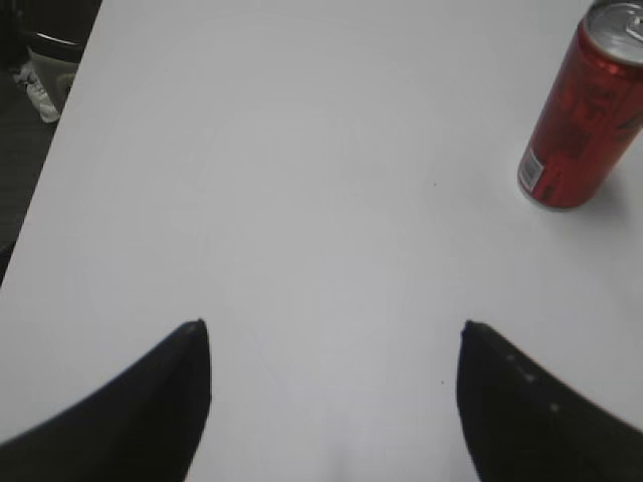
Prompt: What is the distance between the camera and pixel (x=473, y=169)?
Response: About 0.388 m.

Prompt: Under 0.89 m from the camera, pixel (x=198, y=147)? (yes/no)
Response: Yes.

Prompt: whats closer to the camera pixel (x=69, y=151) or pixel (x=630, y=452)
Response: Pixel (x=630, y=452).

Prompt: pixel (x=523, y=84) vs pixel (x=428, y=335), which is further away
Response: Pixel (x=523, y=84).

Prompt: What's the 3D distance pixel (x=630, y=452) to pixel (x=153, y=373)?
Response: About 0.077 m.

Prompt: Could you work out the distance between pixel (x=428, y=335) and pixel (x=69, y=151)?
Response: About 0.333 m.

